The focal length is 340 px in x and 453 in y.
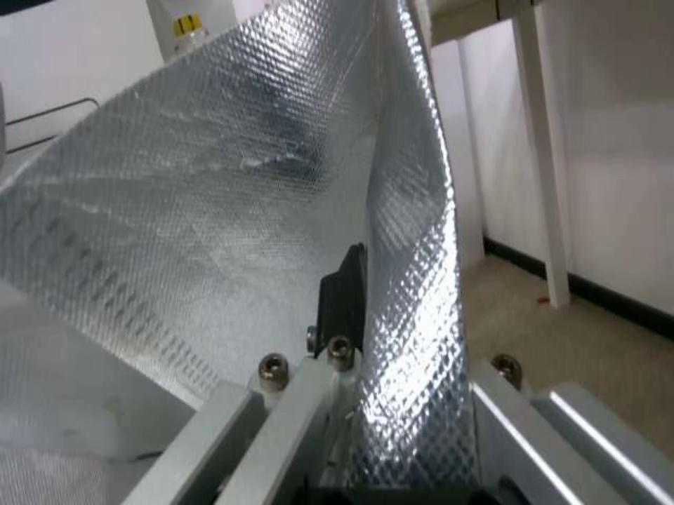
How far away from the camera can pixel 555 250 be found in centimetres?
100.0

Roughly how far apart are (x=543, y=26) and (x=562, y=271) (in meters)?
0.535

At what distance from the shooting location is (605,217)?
0.907m

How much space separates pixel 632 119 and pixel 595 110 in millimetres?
96

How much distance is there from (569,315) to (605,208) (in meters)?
0.255

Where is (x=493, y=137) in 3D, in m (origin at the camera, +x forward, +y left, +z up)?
(1.281, -0.587, 0.329)

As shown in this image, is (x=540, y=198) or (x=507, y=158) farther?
(x=507, y=158)

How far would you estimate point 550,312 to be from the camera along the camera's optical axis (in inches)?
41.30

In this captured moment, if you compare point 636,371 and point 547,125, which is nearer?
point 636,371

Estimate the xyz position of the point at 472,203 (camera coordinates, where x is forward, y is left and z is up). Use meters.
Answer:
(1.400, -0.553, 0.154)

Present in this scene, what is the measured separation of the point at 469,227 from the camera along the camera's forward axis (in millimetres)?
1417

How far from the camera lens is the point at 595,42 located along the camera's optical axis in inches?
32.38

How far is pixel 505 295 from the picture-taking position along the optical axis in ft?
3.941

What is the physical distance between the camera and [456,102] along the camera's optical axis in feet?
4.263

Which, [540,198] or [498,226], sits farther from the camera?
[498,226]

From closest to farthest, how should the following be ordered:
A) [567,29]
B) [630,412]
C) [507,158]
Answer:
[630,412] < [567,29] < [507,158]

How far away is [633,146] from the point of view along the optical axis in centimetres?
79.3

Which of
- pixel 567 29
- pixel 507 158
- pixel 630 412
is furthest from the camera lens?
pixel 507 158

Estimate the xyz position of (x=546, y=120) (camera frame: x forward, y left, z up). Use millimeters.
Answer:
(918, -565, 272)

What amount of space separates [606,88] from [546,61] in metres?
0.193

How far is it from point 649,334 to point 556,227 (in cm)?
29.0

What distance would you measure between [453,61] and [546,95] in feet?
1.237

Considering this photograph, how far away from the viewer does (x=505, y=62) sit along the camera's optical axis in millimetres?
1130
